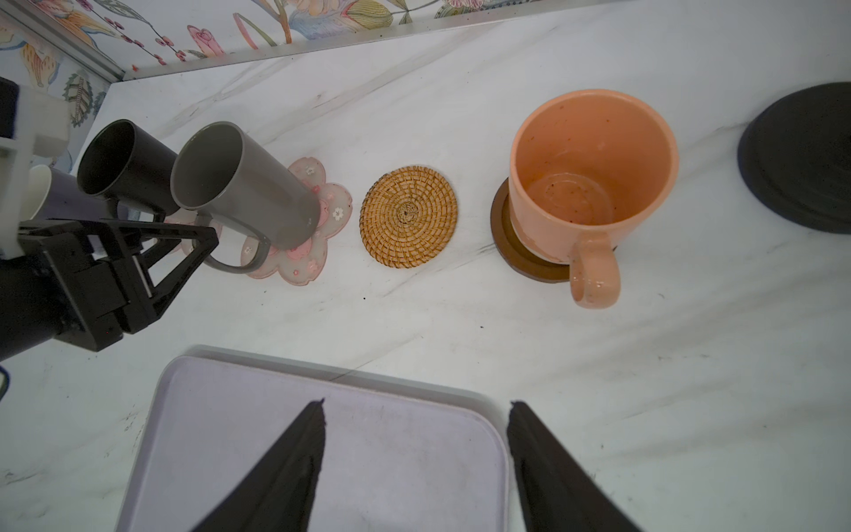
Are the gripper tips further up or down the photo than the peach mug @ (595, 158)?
down

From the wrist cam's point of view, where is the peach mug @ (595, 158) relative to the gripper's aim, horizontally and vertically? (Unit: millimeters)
right by 137 mm / up by 48 mm

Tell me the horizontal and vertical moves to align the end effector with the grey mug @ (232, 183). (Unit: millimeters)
left by 148 mm / up by 29 mm

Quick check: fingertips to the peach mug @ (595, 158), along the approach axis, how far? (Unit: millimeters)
176 mm

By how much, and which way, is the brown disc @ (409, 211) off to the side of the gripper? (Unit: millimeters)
left by 9 mm

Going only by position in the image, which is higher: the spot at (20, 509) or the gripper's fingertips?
the gripper's fingertips

